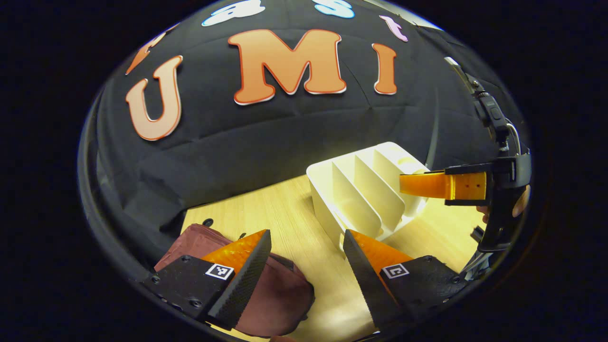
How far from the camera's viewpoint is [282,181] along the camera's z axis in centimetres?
64.1

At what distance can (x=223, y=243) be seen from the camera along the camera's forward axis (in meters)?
0.31

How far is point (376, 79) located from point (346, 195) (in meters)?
0.51

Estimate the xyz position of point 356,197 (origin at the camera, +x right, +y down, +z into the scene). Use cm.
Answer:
(13.0, 6.3, 35.0)

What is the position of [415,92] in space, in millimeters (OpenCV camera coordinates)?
(599, -494, 515)

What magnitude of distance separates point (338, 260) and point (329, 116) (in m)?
0.51

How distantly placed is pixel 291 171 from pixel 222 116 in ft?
1.17

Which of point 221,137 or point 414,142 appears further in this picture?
point 414,142

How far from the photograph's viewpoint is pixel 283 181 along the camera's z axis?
641 mm

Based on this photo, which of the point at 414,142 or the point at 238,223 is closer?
the point at 238,223

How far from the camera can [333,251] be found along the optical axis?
1.141ft

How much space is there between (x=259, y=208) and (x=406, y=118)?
33.85 inches

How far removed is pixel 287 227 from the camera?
1.460 feet

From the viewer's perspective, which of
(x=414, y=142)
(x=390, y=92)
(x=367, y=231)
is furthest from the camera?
(x=414, y=142)

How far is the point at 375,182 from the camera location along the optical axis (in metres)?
0.38

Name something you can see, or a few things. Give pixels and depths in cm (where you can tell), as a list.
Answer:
- rack (365, 190)
- bag (280, 294)
- table (285, 223): 46.0 cm

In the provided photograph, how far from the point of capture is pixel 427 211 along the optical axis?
0.37 metres

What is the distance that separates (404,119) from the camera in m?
0.61
